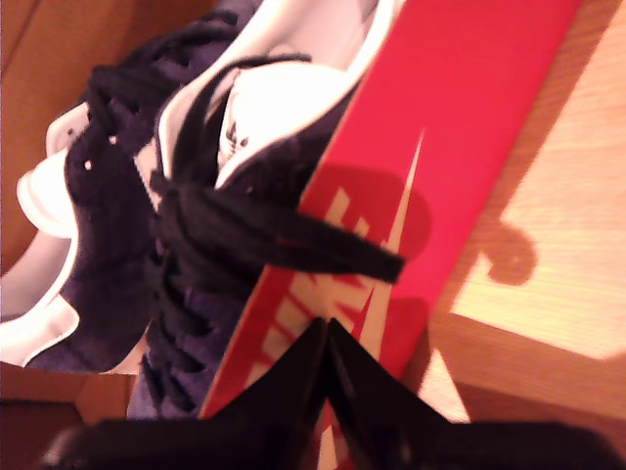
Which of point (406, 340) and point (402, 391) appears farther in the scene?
point (406, 340)

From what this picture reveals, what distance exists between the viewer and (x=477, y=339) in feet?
0.53

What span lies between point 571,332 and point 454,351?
0.04 m

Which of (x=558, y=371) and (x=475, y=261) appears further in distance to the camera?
(x=475, y=261)

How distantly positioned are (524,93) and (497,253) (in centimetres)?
5.9

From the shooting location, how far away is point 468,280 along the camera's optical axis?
0.555ft

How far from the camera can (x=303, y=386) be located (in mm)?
91

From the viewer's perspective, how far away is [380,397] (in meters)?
0.09

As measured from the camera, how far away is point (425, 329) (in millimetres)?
174

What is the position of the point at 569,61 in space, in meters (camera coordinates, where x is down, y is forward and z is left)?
(-0.066, 0.168, -0.094)

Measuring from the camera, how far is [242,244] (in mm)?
110

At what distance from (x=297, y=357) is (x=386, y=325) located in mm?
58

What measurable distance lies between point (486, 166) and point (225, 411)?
12.6cm

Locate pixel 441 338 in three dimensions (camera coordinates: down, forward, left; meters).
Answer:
(0.039, 0.169, -0.047)

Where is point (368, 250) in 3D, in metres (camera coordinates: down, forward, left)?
(0.004, 0.120, -0.013)

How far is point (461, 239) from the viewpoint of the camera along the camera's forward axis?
0.554 feet

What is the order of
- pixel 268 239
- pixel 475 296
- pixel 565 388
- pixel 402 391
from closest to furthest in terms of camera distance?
pixel 402 391
pixel 268 239
pixel 565 388
pixel 475 296

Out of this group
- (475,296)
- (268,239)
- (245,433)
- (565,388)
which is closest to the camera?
(245,433)

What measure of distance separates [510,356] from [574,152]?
0.07m

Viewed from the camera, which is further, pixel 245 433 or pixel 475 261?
pixel 475 261

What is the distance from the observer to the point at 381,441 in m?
0.07

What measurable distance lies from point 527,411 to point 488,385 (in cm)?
1.4

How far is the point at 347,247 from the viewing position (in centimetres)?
11.6
